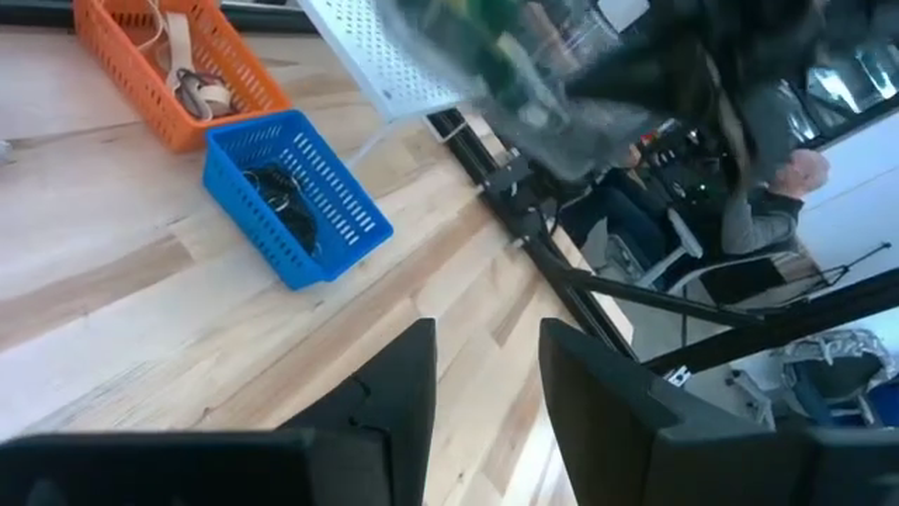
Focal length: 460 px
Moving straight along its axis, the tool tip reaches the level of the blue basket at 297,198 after 32.3 cm.
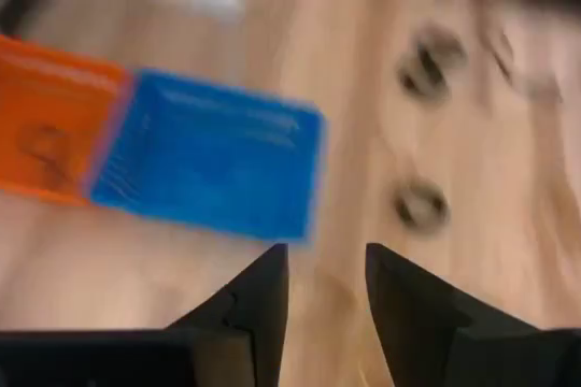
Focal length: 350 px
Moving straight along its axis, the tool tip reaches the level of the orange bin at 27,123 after 19.9 cm.
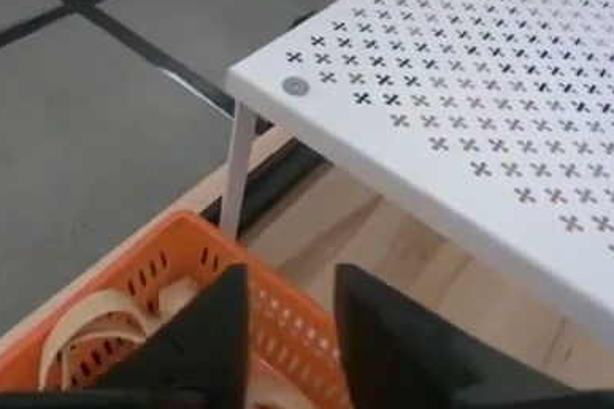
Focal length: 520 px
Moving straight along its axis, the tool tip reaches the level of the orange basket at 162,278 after 12.6 cm.
